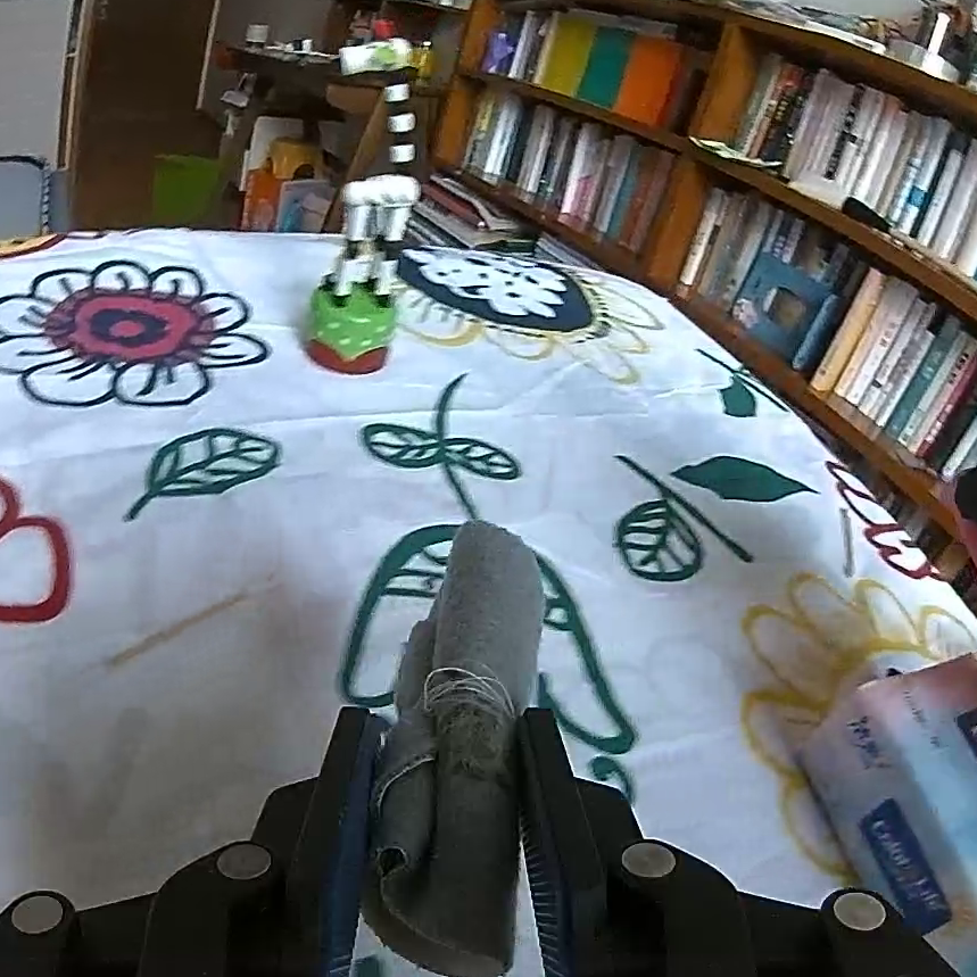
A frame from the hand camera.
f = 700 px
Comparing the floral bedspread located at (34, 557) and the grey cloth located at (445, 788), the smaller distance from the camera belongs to the grey cloth.
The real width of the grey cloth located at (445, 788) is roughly 2.2 centimetres.
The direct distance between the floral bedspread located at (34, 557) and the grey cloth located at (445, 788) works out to 17.2 centimetres.
